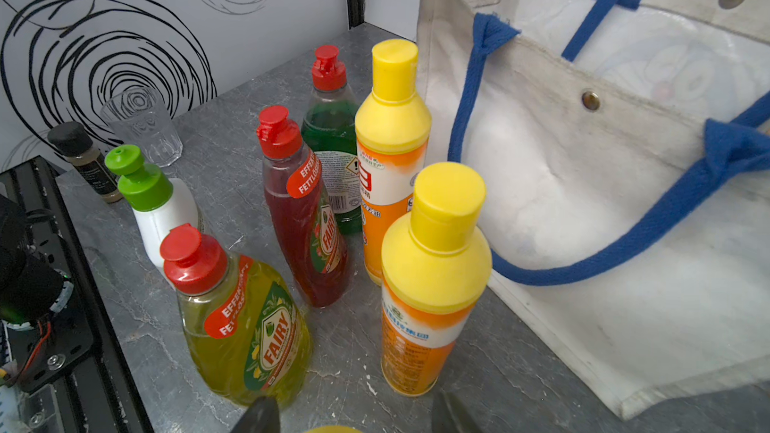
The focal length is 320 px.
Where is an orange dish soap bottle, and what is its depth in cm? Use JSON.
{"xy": [438, 263], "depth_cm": 13.6}
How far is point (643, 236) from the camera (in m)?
0.177
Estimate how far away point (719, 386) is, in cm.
20.6
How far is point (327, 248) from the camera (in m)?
0.306
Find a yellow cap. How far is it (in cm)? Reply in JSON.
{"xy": [394, 53], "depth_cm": 18.7}
